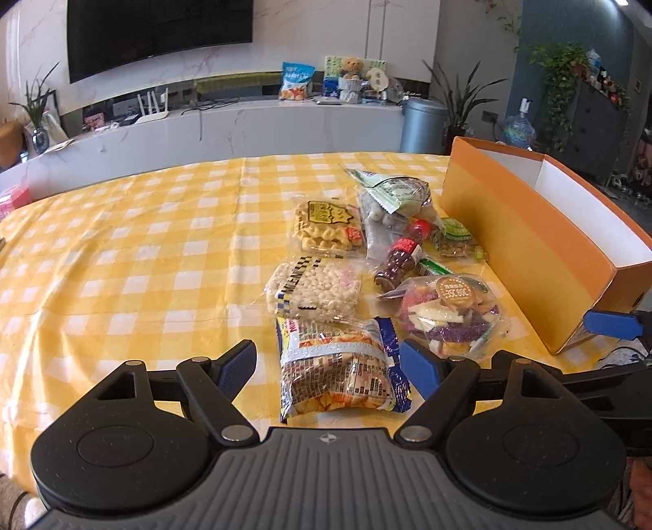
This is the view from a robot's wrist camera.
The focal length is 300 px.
Query: Where in the image do you see a blue-edged cracker packet, and how far from the camera (in centimeters)? If something is missing from the image, reply "NOT_FOUND".
Result: (340, 369), 18 centimeters
Query: Give me the depth of the spot at (251, 28). A rough figure will do.
Result: 121 centimeters
Query: From the camera, how far is the spot at (298, 347)? A rough figure will do.
Result: 19 centimeters
